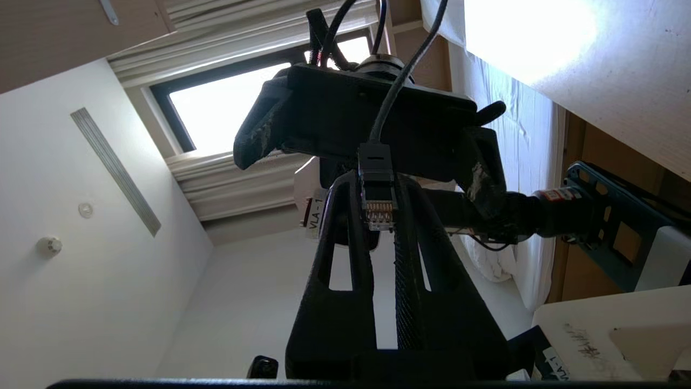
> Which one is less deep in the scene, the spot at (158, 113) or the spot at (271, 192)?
The spot at (158, 113).
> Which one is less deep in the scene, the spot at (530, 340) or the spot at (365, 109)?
The spot at (365, 109).
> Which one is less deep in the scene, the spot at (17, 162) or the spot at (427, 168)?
The spot at (427, 168).
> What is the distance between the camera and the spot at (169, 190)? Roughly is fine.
278 cm.
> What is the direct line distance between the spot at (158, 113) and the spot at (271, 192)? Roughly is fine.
110 cm.
